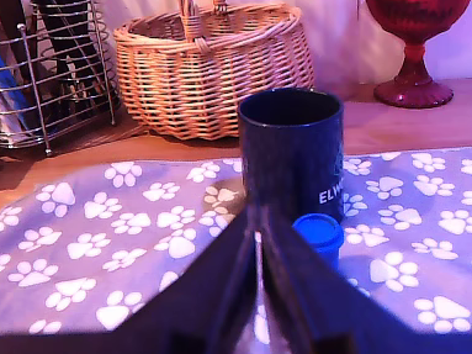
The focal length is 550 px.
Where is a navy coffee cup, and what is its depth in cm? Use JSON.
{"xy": [292, 149], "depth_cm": 37.9}
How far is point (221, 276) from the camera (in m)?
0.092
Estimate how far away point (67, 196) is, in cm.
47.8
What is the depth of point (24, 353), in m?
0.055
